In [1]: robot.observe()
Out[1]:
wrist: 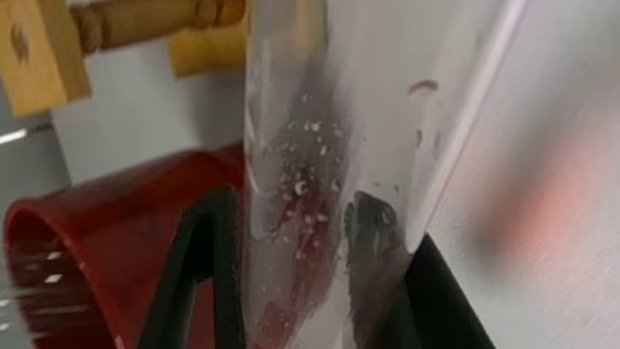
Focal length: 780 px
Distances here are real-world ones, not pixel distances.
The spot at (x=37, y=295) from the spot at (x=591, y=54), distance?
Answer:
My estimate is 18.8cm.
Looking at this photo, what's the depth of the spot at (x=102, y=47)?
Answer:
Close to 21.4cm.
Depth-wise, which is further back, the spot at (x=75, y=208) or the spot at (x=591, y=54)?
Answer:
The more distant is the spot at (x=75, y=208).
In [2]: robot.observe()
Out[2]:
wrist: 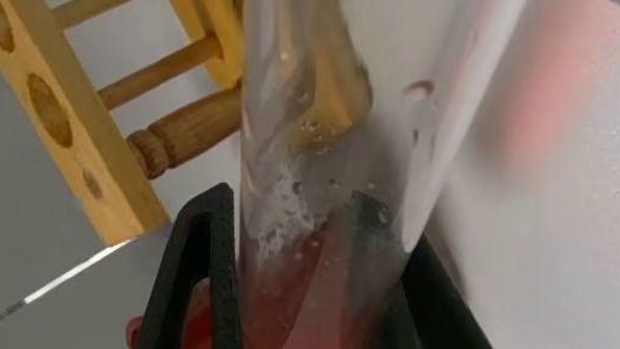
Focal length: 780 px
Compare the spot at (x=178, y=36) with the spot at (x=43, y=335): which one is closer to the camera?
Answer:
The spot at (x=178, y=36) is closest.
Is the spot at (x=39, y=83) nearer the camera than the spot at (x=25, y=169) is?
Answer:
yes
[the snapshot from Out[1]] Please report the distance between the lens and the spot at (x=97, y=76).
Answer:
36.0cm or so.
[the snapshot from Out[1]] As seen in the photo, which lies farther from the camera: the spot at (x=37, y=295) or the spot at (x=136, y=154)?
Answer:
It would be the spot at (x=136, y=154).
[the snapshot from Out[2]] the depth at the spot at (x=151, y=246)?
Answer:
I'd estimate 43.5cm.
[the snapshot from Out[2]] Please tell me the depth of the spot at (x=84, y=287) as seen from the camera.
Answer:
Close to 41.3cm.
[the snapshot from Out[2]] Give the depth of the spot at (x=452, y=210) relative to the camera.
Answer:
The spot at (x=452, y=210) sits about 24.4cm away.
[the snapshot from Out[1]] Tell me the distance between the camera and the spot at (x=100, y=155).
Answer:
Somewhere near 38.3cm.
